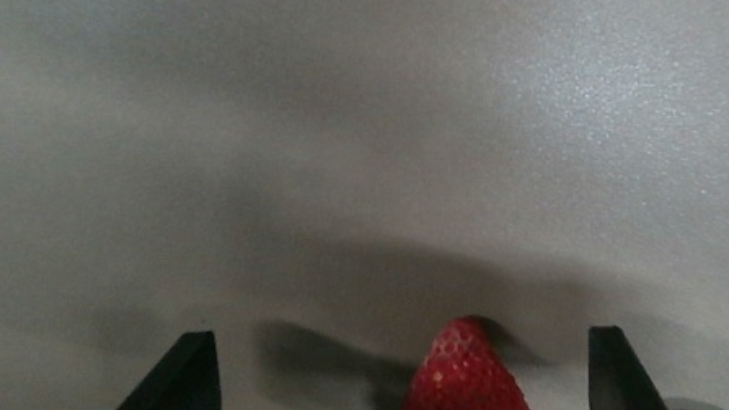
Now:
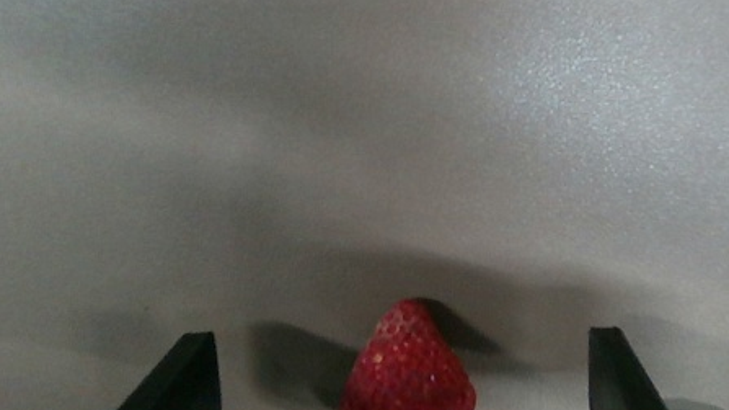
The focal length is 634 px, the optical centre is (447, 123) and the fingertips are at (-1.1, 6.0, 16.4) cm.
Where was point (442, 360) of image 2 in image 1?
[500, 379]
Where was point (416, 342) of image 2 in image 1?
[474, 361]
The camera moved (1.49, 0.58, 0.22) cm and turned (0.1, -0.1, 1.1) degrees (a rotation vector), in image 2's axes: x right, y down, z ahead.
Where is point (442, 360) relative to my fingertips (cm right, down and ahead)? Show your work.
Same point in image 1: (500, 379)
Lens distortion: small
Corrected for the turn = (500, 379) rotated by (-0.1, 0.1, -1.1) degrees = (506, 379)
Shift in x = 506 - 442 = 64 px
Pixels from centre = 506 - 447 = 59 px
Depth = (focal length · move right - pixels from centre · move ahead) / shift = (634 · 1.49 - 59 · 0.22) / 64 = (944.66 - 12.98) / 64 = 931.68 / 64 = 14.6 cm
Right of the camera = (x - centre x) · depth / focal length = (442 - 447) · 14.6 / 634 = -0.1 cm
Down from the camera = (y - centre y) · depth / focal length = (360 - 123) · 14.6 / 634 = 5.5 cm
From the fingertips = (right, down, depth) - fingertips = (-0.1, 5.5, 14.6) - (-1.1, 6.0, 16.4) = (1.0, -0.5, -1.8) cm
Between the fingers? yes
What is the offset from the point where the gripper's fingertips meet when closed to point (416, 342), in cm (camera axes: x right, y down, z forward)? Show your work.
Same point in image 1: (474, 361)
Lens distortion: small
Corrected for the turn = (474, 361) rotated by (-0.1, 0.1, -1.1) degrees = (480, 362)
Shift in x = 480 - 416 = 64 px
Pixels from centre = 480 - 447 = 33 px
Depth = (focal length · move right - pixels from centre · move ahead) / shift = (634 · 1.49 - 33 · 0.22) / 64 = (944.66 - 7.26) / 64 = 937.4 / 64 = 14.6 cm
Right of the camera = (x - centre x) · depth / focal length = (416 - 447) · 14.6 / 634 = -0.7 cm
Down from the camera = (y - centre y) · depth / focal length = (342 - 123) · 14.6 / 634 = 5.0 cm
From the fingertips = (right, down, depth) - fingertips = (-0.7, 5.0, 14.6) - (-1.1, 6.0, 16.4) = (0.4, -1.0, -1.8) cm
Between the fingers? maybe
